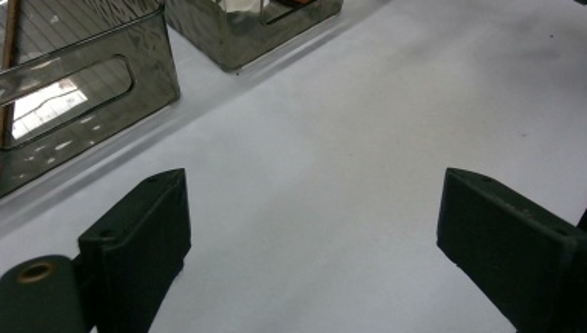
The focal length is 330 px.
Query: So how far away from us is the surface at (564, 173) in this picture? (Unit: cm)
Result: 25.9 centimeters.
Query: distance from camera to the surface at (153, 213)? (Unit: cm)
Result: Roughly 7.4 centimeters.
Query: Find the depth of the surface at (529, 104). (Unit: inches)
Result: About 11.6 inches.
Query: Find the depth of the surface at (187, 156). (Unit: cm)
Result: Estimated at 23.1 centimeters.
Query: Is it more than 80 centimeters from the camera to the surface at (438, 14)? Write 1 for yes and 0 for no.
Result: 0
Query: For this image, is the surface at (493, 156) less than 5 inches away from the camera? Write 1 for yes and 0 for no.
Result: 0
